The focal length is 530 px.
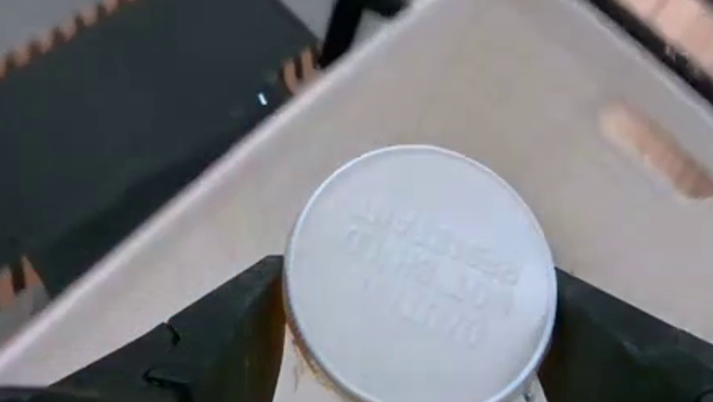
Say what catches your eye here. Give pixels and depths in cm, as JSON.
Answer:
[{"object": "white-capped bottle", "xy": [420, 284], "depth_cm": 8.6}]

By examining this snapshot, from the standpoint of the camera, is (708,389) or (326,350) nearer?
(708,389)

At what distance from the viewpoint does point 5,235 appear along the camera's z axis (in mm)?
392

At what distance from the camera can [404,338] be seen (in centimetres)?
8.3

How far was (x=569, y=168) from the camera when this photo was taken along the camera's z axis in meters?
0.352

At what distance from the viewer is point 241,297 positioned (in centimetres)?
8.5

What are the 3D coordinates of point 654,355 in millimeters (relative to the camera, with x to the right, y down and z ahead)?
(38, 20, 67)

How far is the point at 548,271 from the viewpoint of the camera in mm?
90

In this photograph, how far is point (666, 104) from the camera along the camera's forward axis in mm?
278

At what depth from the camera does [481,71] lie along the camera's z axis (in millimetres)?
345

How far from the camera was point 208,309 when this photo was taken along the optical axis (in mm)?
80

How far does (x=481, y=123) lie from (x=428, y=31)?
120mm

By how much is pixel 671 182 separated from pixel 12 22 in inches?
51.75

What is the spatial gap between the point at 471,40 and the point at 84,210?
30.9 cm

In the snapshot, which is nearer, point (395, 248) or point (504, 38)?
point (395, 248)

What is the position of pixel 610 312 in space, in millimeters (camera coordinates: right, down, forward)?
(39, 17, 81)

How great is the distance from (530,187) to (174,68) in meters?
0.315

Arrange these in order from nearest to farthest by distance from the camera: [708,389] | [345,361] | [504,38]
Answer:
1. [708,389]
2. [345,361]
3. [504,38]
